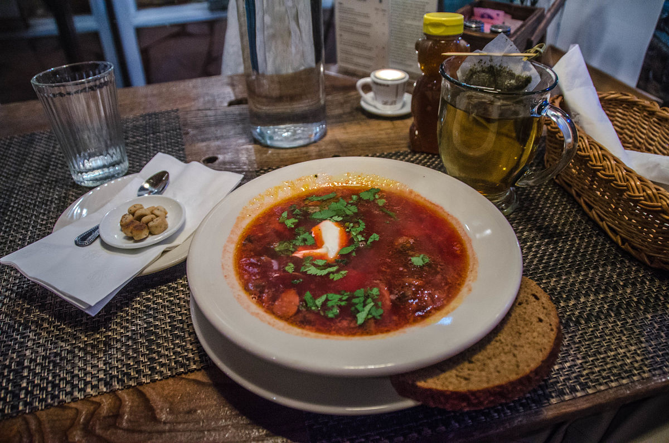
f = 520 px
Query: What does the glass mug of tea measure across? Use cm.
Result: 12.5cm
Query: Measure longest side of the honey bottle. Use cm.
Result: 15.2cm
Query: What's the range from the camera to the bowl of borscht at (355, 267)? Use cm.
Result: 38.4cm
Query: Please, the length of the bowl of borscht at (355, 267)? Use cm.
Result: 24.2cm
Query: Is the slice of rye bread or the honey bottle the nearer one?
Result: The slice of rye bread
